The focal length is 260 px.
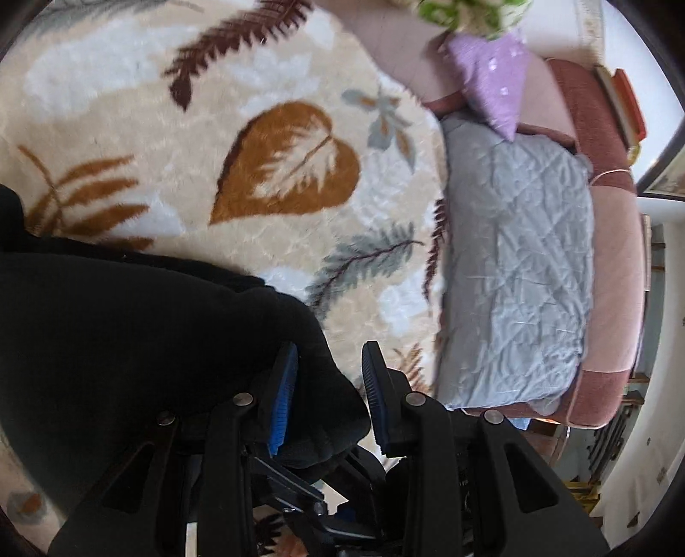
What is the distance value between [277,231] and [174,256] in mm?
79

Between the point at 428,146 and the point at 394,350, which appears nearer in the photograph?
the point at 394,350

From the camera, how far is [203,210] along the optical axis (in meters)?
0.147

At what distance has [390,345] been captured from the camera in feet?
1.012

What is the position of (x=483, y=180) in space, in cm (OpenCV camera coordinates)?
(27.1, -17.7, 38.6)

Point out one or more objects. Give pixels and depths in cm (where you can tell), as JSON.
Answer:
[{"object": "cream leaf-print blanket", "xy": [278, 172], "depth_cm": 18.5}, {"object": "black pants", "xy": [129, 334]}, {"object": "pink sofa", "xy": [612, 257]}, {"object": "purple cushion", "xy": [492, 82], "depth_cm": 28.0}]

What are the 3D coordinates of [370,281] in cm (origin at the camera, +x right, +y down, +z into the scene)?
(4.3, 0.1, 27.5)

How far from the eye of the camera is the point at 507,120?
33.9 centimetres

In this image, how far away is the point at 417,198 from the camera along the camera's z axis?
35.1 centimetres

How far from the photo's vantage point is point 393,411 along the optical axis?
0.070m

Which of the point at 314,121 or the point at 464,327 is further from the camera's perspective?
the point at 464,327

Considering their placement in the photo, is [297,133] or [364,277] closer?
[297,133]

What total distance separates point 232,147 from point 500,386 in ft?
1.763

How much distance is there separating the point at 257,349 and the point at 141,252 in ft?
0.282

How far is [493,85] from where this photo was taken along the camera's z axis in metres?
0.285

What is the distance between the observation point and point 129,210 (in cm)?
11.2

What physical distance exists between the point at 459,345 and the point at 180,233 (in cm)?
44.7

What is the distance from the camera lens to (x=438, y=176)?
0.410 m
